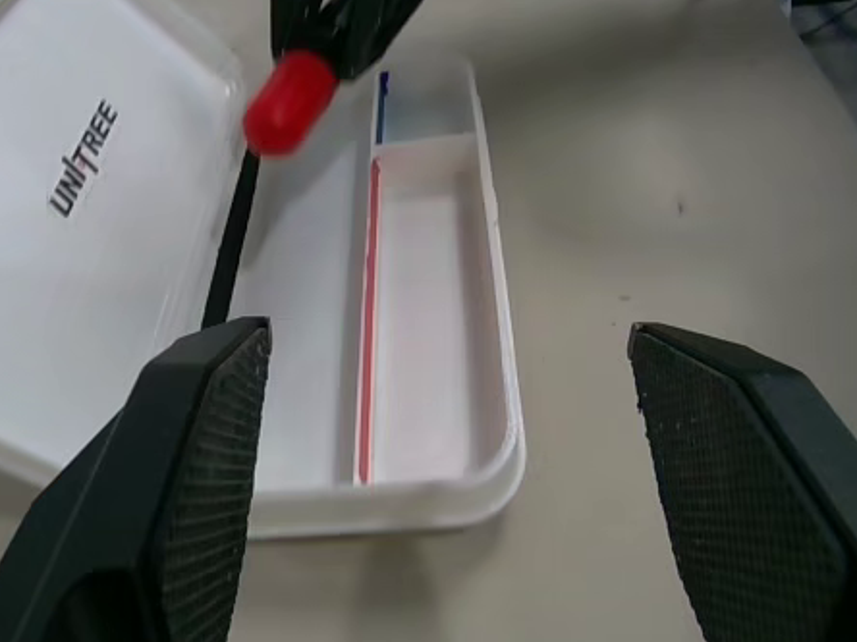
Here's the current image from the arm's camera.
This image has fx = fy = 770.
Lengthwise, the red marker comes in at around 0.03 m.
